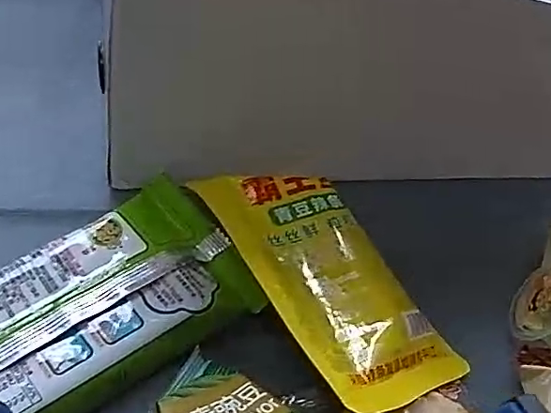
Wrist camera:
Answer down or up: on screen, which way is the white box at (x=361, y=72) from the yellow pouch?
Up

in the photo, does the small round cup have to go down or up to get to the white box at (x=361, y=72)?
Up

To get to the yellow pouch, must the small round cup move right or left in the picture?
Left

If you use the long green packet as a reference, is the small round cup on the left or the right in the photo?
Right

